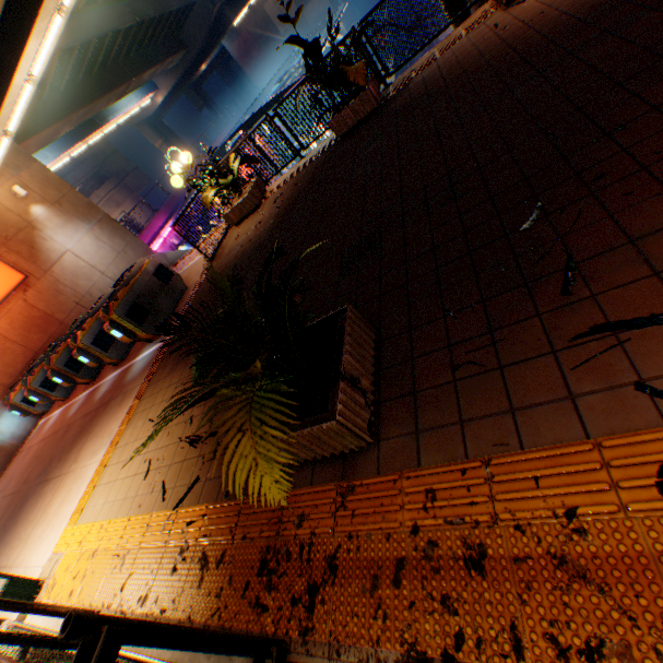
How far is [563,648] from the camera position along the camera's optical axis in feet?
4.29

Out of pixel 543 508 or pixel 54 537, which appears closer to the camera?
pixel 543 508

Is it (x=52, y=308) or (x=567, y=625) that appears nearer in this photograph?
(x=567, y=625)

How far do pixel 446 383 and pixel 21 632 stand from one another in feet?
13.4

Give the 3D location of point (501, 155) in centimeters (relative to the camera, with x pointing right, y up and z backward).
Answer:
(165, 171, -343)

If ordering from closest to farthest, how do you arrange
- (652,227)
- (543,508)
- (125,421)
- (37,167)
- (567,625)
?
(567,625) → (543,508) → (652,227) → (125,421) → (37,167)

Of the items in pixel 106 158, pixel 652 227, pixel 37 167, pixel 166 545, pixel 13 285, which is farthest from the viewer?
pixel 106 158

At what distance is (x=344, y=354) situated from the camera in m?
2.44

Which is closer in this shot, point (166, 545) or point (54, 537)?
point (166, 545)

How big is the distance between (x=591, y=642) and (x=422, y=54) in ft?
154

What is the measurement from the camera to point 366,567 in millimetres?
1935

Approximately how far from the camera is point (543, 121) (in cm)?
332

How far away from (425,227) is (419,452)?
7.58ft

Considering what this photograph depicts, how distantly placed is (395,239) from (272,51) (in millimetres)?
50428

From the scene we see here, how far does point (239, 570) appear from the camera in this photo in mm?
2485

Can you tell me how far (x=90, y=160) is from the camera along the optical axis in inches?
1785

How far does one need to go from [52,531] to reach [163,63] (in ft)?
123

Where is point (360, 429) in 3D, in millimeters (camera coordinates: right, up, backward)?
(191, -644, -2290)

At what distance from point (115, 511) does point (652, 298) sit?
554 centimetres

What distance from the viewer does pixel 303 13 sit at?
3894 centimetres

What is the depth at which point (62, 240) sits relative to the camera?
14492 mm

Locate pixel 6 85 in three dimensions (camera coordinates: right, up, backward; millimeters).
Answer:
(-9298, 7017, -9864)

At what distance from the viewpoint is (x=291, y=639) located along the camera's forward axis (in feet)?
6.48
